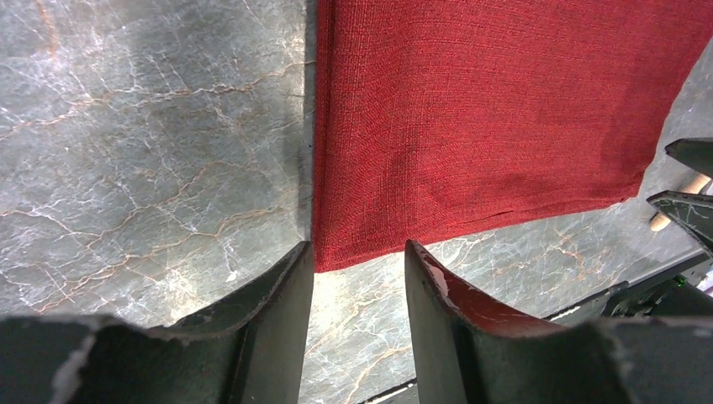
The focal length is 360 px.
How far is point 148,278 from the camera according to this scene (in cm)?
15.1

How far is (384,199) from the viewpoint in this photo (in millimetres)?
169

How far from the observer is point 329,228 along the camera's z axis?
0.532ft

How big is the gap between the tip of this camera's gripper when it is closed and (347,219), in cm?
1.9

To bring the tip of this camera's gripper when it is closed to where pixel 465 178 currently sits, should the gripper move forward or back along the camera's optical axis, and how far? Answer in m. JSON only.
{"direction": "forward", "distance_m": 0.043}

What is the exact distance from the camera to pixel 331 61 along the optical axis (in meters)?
0.131

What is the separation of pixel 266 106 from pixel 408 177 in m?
0.071

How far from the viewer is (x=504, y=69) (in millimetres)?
170

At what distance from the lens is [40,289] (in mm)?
135

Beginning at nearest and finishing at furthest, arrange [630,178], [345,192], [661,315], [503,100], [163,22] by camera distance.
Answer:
[163,22] → [345,192] → [503,100] → [630,178] → [661,315]

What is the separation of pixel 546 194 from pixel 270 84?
0.609 ft

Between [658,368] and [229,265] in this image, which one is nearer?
[658,368]

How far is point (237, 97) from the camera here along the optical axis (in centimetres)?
13.0

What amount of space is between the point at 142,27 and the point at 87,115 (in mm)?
33

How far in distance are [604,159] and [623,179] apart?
1.17 inches

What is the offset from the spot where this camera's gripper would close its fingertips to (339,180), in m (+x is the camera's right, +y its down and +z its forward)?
(-0.008, -0.028, 0.003)

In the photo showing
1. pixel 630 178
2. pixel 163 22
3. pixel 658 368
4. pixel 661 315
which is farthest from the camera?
pixel 661 315

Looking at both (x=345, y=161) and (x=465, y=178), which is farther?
(x=465, y=178)

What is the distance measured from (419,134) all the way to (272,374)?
11.9cm

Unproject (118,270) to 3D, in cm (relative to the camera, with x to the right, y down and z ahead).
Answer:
(-9.7, 2.7, 14.4)

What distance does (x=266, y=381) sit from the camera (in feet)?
0.239

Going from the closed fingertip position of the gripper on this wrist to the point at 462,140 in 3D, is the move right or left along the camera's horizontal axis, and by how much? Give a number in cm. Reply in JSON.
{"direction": "right", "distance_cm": 5.2}

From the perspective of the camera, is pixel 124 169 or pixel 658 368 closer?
pixel 658 368

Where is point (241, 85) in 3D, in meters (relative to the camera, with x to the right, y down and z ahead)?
(-0.043, -0.042, 0.129)

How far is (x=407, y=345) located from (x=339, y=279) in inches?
3.99

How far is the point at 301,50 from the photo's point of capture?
0.131 metres

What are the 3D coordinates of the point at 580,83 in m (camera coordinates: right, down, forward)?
(0.119, -0.065, 0.197)
